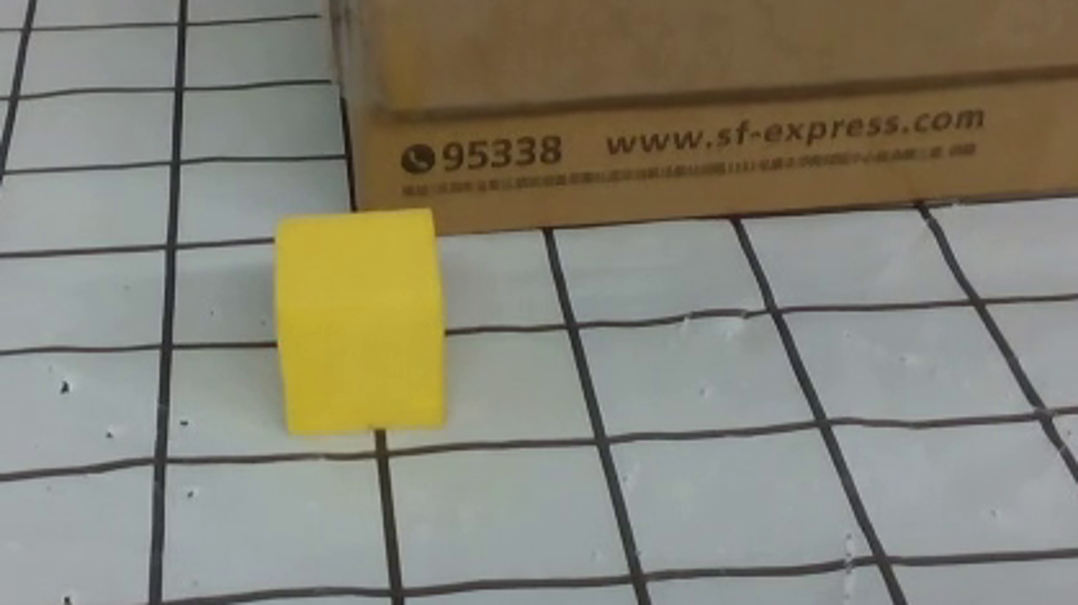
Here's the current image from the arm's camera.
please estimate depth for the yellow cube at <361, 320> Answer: Roughly 33.0 centimeters.
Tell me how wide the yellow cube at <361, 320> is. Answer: I'd say 3.6 centimeters.
